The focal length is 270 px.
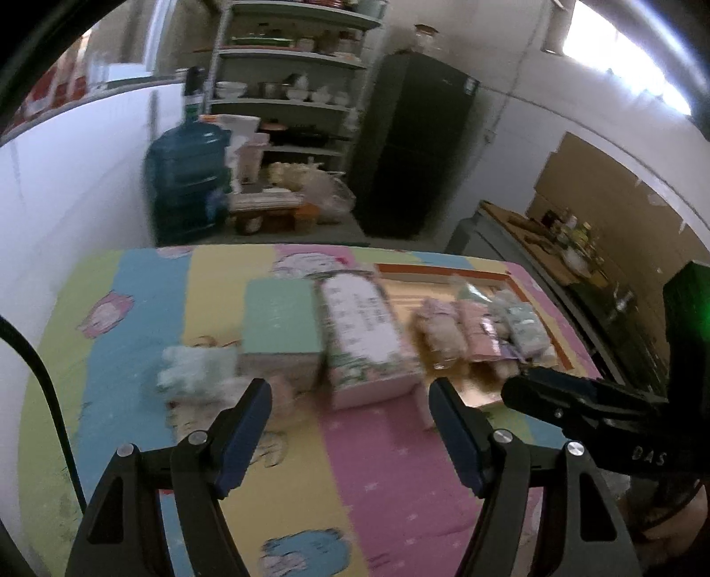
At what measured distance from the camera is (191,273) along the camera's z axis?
321 mm

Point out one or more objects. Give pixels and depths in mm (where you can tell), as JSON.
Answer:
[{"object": "green box", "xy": [281, 320], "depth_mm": 223}, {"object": "pale green plush", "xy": [191, 370], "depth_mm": 207}, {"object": "floral pink box", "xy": [365, 333], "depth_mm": 245}, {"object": "dark fridge", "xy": [412, 147], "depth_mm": 1603}, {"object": "blue water jug", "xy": [189, 187]}, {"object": "counter", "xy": [568, 277], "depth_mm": 857}]

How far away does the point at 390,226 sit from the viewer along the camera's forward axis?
2.076 metres

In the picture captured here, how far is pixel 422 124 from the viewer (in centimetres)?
147.6

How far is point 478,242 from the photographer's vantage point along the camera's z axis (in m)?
1.217

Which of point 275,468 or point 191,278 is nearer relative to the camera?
point 275,468

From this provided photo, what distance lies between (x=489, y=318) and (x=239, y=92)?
6.032 feet

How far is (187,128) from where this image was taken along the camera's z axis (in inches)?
22.81

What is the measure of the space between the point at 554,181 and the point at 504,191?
1.353 feet

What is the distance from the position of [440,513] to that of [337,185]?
104.9cm

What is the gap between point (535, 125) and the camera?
3.748ft

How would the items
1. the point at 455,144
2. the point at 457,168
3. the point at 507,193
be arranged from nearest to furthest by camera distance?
the point at 507,193
the point at 455,144
the point at 457,168

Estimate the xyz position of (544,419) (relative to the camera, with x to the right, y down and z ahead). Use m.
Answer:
(0.099, 0.057, 0.107)

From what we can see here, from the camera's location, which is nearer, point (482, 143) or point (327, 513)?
point (327, 513)

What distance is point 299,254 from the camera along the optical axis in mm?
399

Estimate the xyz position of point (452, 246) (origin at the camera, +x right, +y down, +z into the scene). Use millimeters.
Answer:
(653, -418, 1658)

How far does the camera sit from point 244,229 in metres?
0.870

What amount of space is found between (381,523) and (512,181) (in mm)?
1948
